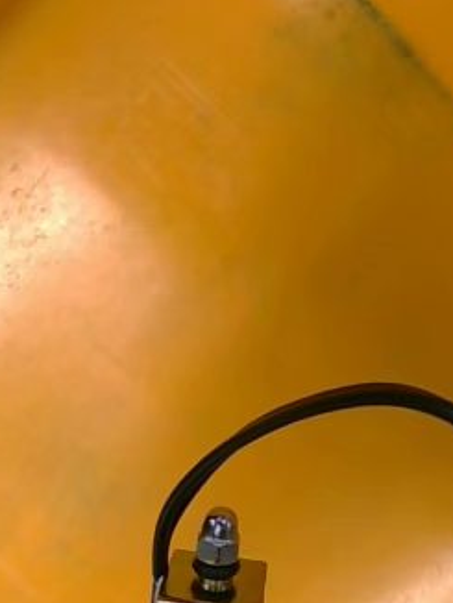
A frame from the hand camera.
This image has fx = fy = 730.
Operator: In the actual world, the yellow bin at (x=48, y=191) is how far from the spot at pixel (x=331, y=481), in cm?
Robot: It's about 9.4 centimetres.
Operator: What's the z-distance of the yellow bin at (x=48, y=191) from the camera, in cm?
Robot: About 16.2 centimetres.
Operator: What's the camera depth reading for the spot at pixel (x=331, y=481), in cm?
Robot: The depth is 17.4 centimetres.
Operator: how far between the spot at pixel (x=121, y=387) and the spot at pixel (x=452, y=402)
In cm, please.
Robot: roughly 7.8 centimetres
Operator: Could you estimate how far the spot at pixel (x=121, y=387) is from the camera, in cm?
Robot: I'd estimate 16.9 centimetres.
